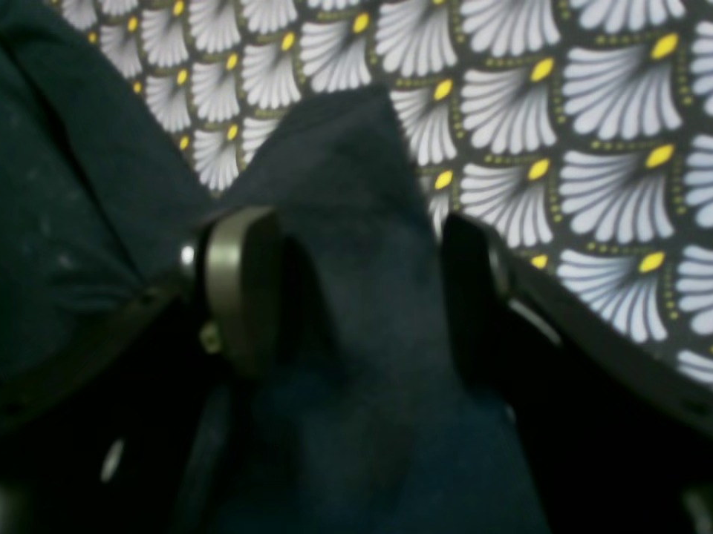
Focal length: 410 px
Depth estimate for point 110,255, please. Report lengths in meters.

0.149 m

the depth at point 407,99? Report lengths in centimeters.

13.5 cm

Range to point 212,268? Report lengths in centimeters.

8.3 cm

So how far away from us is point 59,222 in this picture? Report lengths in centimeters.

15.7 cm

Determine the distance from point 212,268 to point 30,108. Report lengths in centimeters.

15.8 cm

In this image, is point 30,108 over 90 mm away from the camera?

yes

